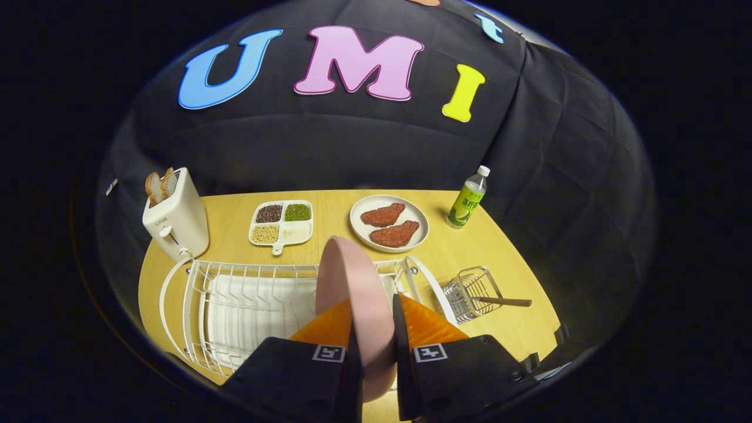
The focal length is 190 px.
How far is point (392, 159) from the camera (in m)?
0.642
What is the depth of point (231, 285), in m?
0.269
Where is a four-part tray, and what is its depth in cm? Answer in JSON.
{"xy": [282, 221], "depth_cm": 41.5}
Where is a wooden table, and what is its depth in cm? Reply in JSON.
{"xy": [499, 258], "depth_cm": 45.9}
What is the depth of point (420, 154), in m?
0.667
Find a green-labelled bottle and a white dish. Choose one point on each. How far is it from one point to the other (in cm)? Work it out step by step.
Green-labelled bottle: pixel (468, 200), depth ≈ 45.6 cm
White dish: pixel (389, 224), depth ≈ 48.1 cm
Difference across the image ≈ 21.6 cm
Depth difference = 48.1 - 45.6 = 2.5 cm
Straight-line distance = √(difference across the image² + depth difference²) = √(21.6² + 2.5²) = 21.7 cm
